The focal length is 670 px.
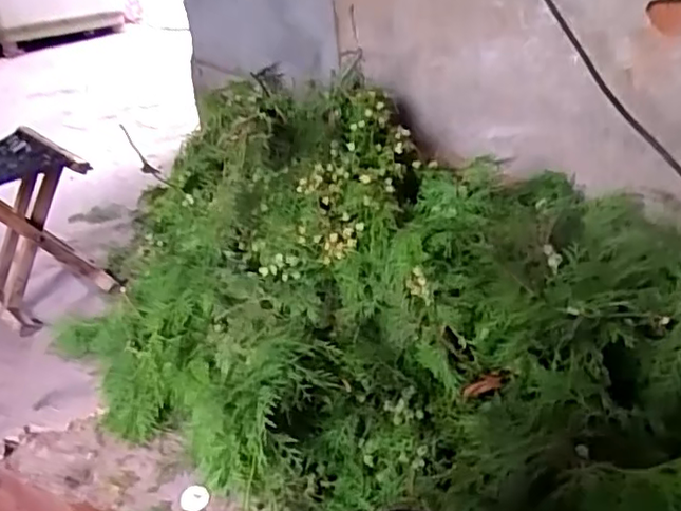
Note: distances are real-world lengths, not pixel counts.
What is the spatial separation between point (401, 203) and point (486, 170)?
0.141 metres

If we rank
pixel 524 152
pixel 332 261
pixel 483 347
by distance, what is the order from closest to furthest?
pixel 483 347, pixel 332 261, pixel 524 152

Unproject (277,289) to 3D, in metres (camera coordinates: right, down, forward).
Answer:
(-0.111, 0.060, 1.174)

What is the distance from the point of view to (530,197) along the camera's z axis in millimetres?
1107

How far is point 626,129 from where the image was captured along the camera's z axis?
1010 mm

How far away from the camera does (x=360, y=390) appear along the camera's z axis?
1.151m

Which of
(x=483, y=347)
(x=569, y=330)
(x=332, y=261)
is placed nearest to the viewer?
(x=569, y=330)

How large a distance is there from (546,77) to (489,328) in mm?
472

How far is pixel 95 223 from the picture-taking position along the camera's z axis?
176.2cm

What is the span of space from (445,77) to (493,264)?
51.3 centimetres

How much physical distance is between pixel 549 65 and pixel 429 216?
0.336 metres

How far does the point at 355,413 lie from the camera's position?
116.2 cm

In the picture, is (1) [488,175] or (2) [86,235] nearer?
(1) [488,175]

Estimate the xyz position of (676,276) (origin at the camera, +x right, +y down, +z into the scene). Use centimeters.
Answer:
(38.9, 2.4, 79.3)

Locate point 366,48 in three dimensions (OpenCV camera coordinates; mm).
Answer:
(53, -419, 1364)

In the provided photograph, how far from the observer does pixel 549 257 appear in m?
0.959

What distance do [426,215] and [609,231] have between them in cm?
28.0

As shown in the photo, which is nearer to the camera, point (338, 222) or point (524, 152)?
point (338, 222)

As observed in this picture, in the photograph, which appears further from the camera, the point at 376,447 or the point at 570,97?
the point at 570,97

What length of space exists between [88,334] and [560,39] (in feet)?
3.639

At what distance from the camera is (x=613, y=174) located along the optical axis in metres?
1.155

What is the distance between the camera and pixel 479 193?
3.361 ft

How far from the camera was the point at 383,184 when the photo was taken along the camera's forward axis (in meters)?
1.129
